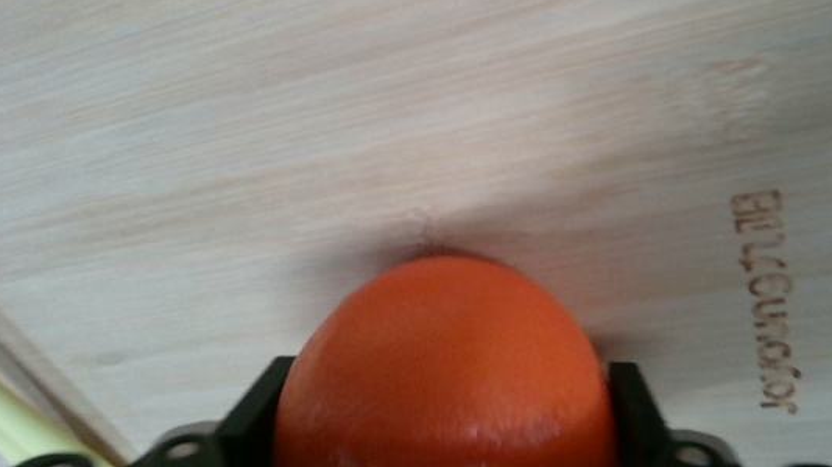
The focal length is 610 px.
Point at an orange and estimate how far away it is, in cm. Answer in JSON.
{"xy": [446, 413], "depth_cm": 10.9}
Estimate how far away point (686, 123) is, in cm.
12.5
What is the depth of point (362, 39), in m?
0.127
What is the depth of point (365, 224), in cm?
15.1
